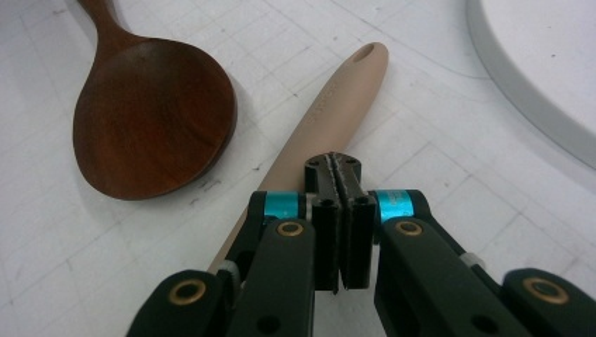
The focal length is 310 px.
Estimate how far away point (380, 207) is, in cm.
7.4
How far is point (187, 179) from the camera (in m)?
0.115
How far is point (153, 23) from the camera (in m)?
0.186
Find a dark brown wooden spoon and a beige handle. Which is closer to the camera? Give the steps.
Dark brown wooden spoon: at (153, 127), depth ≈ 13.9 cm
Beige handle: at (325, 129), depth ≈ 9.9 cm
Compare the depths: 9.9 < 13.9
Answer: beige handle
